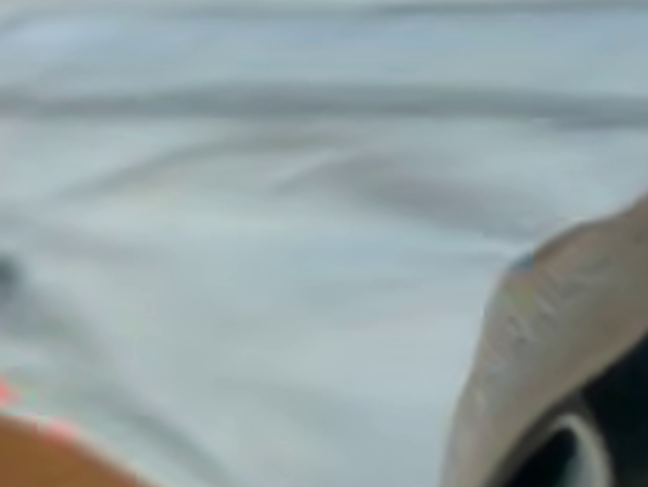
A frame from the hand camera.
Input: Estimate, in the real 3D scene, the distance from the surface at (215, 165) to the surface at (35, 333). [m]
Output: Somewhere around 0.100 m.
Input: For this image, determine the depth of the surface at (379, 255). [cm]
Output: Around 25.5 cm.
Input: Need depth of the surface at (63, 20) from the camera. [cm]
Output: That's 31.9 cm.
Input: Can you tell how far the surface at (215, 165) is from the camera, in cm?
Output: Depth: 28.5 cm.
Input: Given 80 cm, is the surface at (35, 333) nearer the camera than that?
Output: yes
